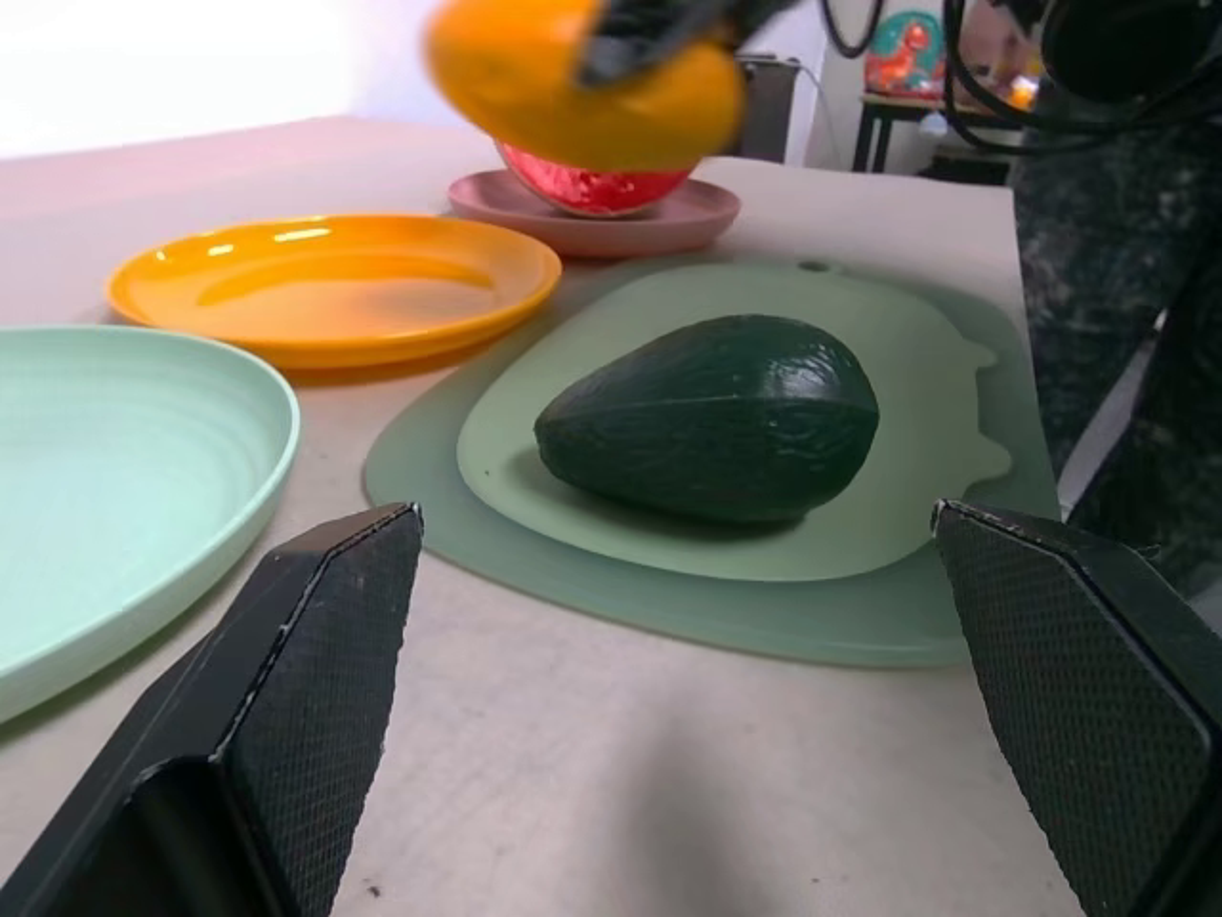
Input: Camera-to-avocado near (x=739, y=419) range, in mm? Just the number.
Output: 173
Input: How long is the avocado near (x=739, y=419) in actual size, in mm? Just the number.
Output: 85
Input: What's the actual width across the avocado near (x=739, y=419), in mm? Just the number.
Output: 51
